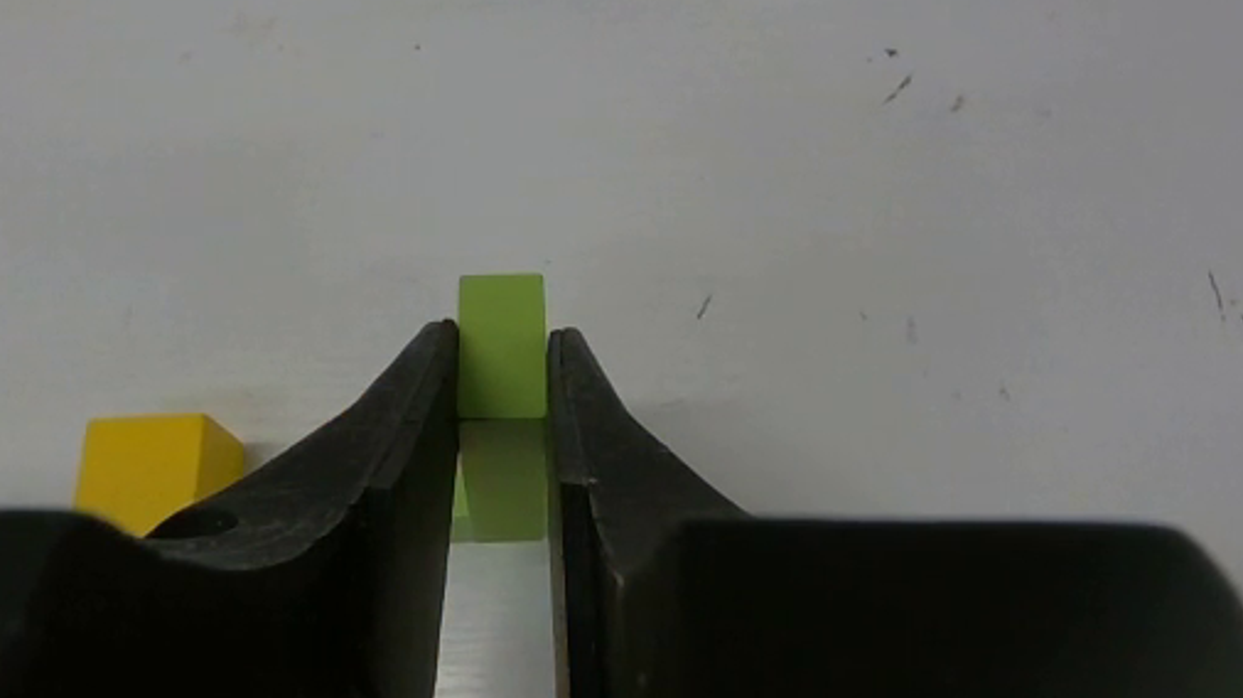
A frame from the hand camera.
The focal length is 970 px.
Query: Length of the green block at (x=499, y=308) (longest side)? (in mm) Digits only.
Result: 22
Query: width of the green block at (x=499, y=308)? (in mm) Digits only.
Result: 12
Query: The green block at (x=499, y=308) or the yellow block at (x=151, y=468): which one is farther away from the camera?
Result: yellow block
